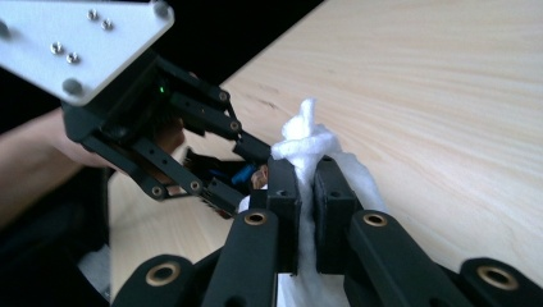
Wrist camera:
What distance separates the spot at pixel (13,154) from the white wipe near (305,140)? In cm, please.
25.1 cm
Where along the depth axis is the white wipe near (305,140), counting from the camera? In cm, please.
9.9 cm
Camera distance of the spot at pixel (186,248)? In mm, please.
259 mm
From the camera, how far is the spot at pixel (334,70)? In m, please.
0.349 m
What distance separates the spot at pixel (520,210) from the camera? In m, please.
0.148 m
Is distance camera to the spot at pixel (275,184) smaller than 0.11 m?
Yes
